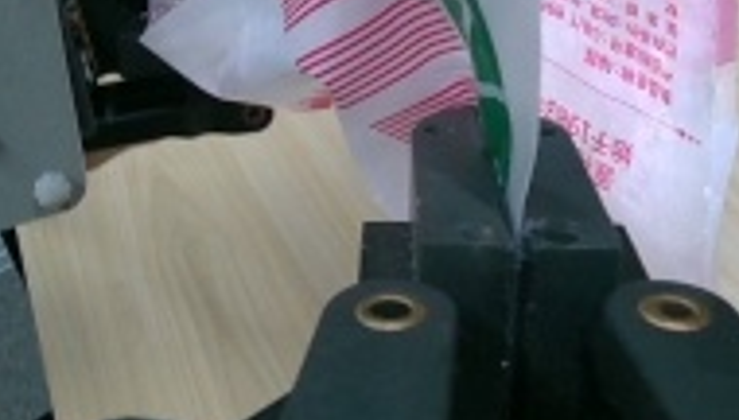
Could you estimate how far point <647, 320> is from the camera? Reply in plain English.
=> Point <647, 320> is at a depth of 72 millimetres.
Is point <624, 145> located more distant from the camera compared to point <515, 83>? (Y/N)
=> Y
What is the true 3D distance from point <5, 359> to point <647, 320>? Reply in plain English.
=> Between point <5, 359> and point <647, 320>, the distance is 1273 millimetres.
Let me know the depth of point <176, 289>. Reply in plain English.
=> The distance from the camera to point <176, 289> is 357 millimetres.
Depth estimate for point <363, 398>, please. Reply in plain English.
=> The image puts point <363, 398> at a depth of 64 millimetres.
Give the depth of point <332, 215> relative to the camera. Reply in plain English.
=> In camera coordinates, point <332, 215> has a depth of 358 millimetres.
